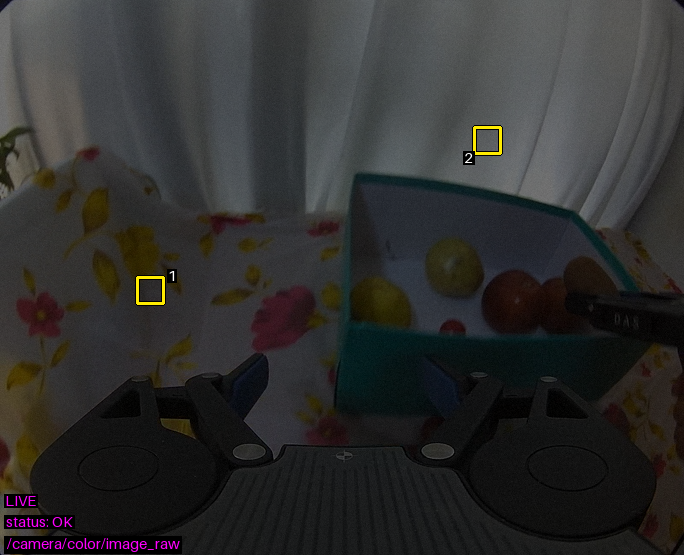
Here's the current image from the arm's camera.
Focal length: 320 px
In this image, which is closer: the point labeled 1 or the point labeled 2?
It looks like the point labeled 1 is nearer.
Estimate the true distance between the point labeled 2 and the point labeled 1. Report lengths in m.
Just about 0.482 m.
